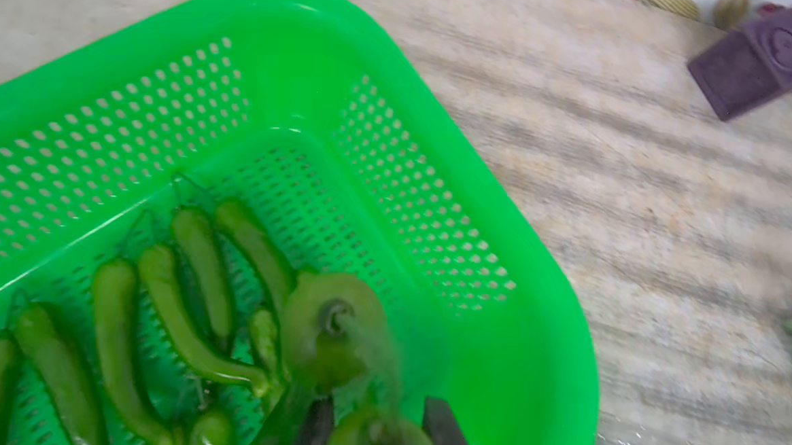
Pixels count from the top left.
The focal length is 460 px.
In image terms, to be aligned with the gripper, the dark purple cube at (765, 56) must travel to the left.
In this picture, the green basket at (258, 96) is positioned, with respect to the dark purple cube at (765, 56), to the left.
